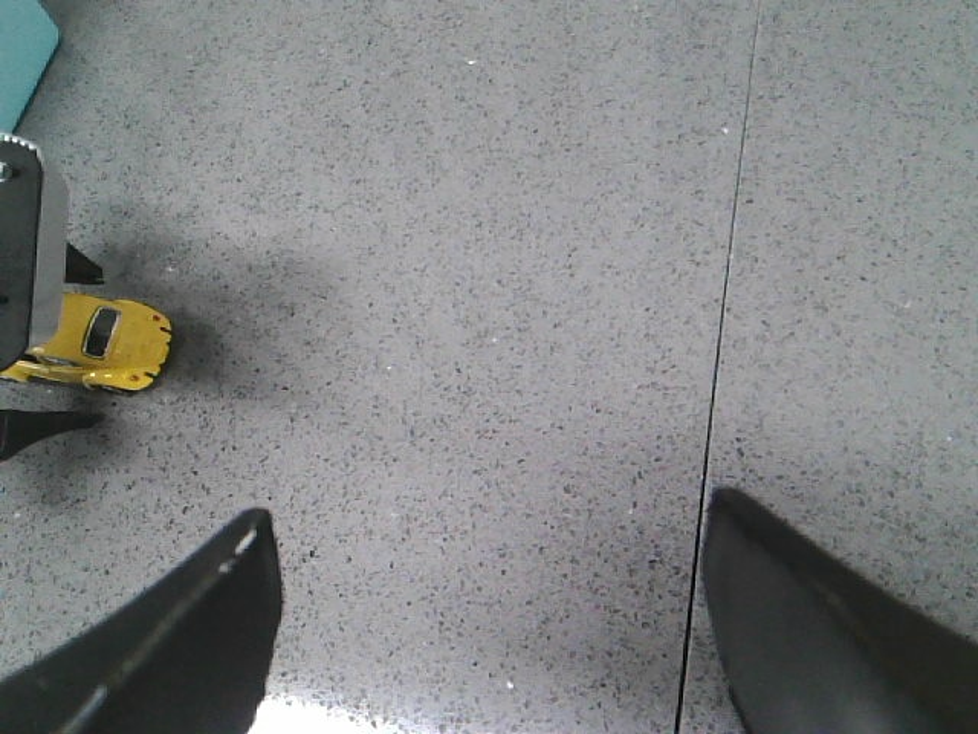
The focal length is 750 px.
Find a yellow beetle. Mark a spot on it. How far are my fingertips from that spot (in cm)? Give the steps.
Where the fingertips would meet: at (503, 556), depth ≈ 11.7 cm
Yellow beetle: at (110, 344), depth ≈ 36.7 cm
Forward = object depth − fingertip depth = 36.7 − 11.7 = 25.0 cm
Right of the fingertips ≈ -18.4 cm
Down from the fingertips ≈ -3.4 cm
Total distance = √(forward² + right² + down²) = √(25.0² + (-18.4)² + (-3.4)²) = 31.2 cm
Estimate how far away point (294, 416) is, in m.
0.369
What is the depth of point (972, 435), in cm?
31.6
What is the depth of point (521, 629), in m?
0.314
